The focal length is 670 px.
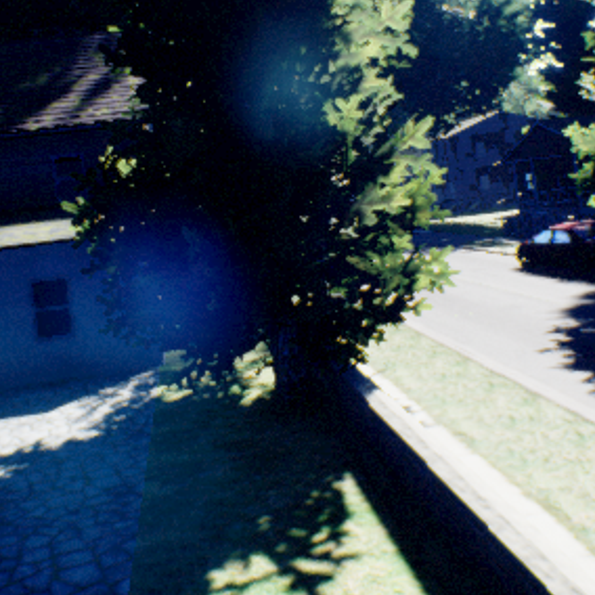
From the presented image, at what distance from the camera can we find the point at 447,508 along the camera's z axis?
7.58 metres

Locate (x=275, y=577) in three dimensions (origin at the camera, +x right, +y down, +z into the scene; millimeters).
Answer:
(-269, 2767, 7458)

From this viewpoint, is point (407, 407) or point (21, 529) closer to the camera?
point (21, 529)

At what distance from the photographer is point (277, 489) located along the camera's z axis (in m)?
9.50

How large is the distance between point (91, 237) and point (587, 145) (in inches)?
849

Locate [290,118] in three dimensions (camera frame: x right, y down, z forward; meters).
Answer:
(-0.13, -2.96, 10.68)

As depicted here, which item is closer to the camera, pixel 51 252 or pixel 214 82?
pixel 214 82

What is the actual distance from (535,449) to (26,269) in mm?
12156

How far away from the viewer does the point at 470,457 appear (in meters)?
9.68

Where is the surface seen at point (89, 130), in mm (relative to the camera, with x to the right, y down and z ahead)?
(-6812, -5441, 20748)

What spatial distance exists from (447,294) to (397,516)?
50.1ft

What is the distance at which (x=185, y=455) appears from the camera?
1100 cm

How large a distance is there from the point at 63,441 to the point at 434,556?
7.29 m

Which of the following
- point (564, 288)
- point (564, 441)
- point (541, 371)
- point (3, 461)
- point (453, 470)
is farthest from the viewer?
point (564, 288)

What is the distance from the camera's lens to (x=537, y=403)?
11.5 meters

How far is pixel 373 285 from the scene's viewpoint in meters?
11.9

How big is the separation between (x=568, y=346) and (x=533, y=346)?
70cm

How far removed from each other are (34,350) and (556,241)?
707 inches

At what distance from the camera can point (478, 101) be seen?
59001 millimetres

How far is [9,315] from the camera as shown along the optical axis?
16381 mm

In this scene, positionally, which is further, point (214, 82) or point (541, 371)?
point (541, 371)

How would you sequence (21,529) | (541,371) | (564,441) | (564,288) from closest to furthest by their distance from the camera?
(21,529) < (564,441) < (541,371) < (564,288)

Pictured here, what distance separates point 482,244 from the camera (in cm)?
3658
